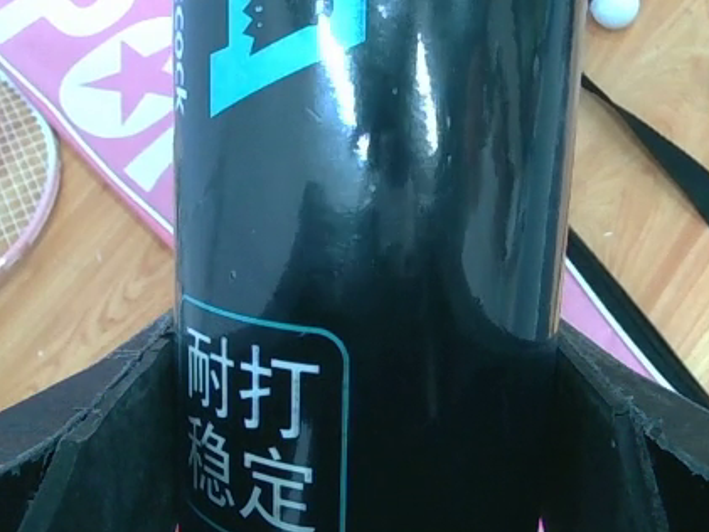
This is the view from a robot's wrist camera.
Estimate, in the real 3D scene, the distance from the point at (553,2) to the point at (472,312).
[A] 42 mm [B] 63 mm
A
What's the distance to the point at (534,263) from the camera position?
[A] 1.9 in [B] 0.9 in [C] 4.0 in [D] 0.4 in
C
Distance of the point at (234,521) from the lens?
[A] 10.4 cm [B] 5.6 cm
A
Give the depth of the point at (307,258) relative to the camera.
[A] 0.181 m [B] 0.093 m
B
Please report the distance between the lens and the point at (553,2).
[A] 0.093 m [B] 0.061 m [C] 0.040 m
A
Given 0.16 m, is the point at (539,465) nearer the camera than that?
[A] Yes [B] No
A
